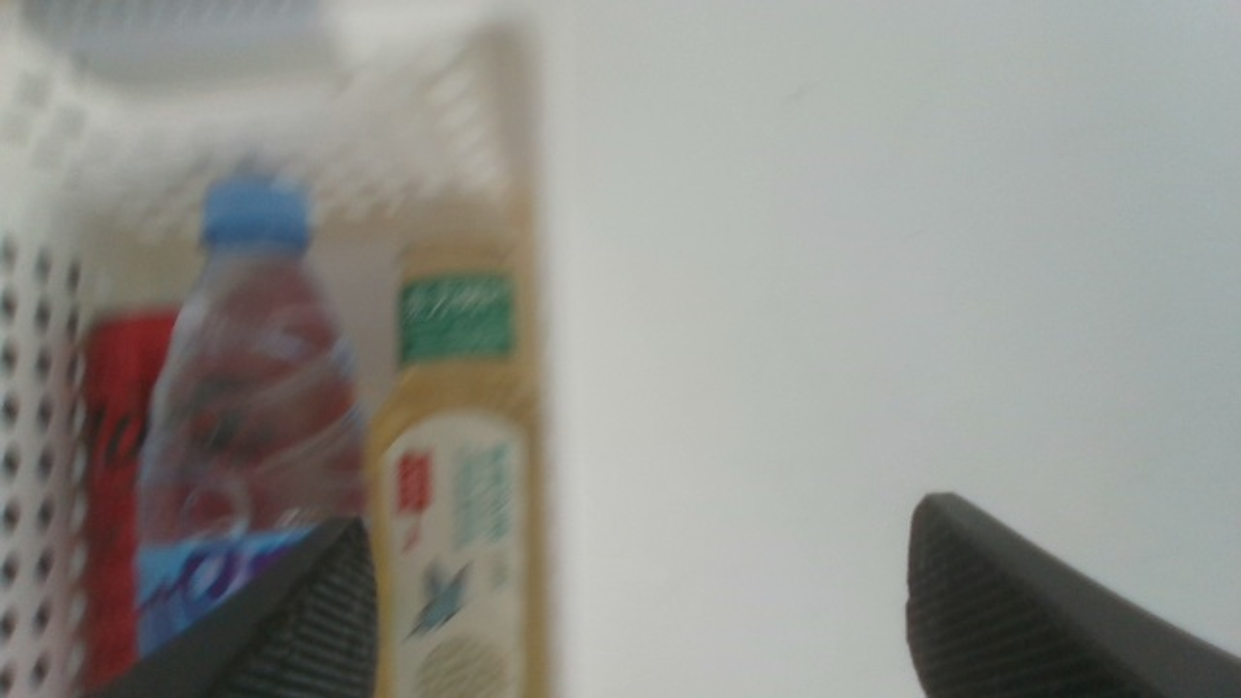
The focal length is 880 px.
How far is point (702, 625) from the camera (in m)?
0.339
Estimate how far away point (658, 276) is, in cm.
36.3
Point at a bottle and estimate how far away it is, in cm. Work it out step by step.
Position in the image: (454, 427)
Edge pixels: (367, 470), (537, 465)
Size in pixels = sqrt((537 - 367)^2 + (470 - 465)^2) = 170 px
Actual size ≈ 4.9 cm
Depth = focal length * actual size / size in pixels = 880 * 4.9 / 170 = 25.4 cm
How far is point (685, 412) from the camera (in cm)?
35.4
